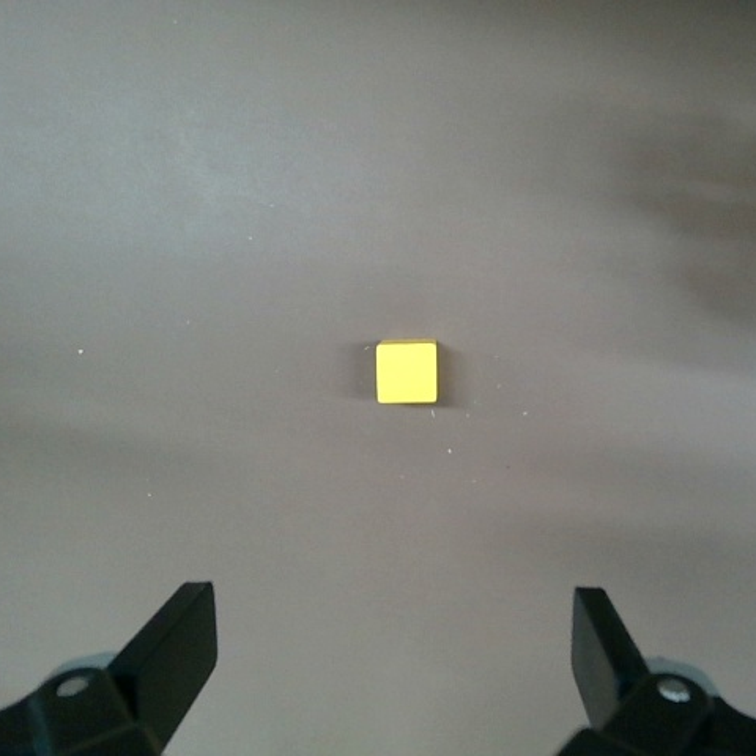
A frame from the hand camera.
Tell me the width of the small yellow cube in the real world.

5.0 cm

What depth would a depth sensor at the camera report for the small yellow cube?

50.9 cm

